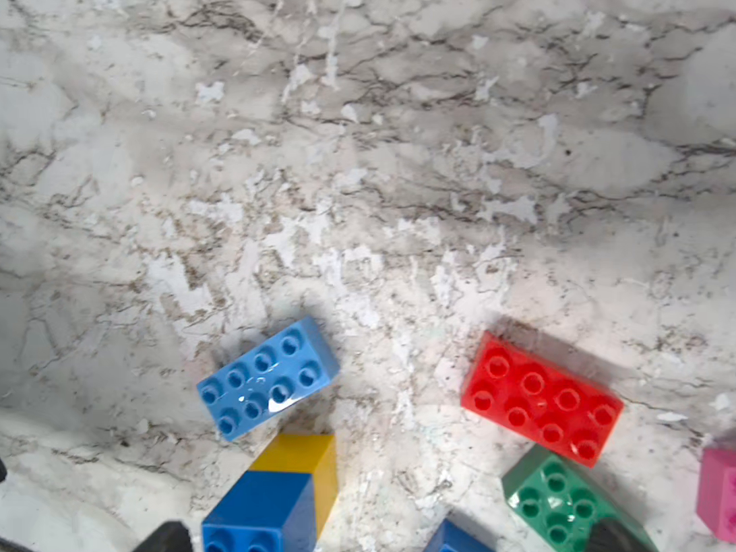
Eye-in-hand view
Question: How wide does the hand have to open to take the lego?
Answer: Approximately 3.3 cm.

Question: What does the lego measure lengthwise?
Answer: around 6.5 cm

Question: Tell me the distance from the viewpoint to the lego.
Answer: 20.2 cm, roughly.

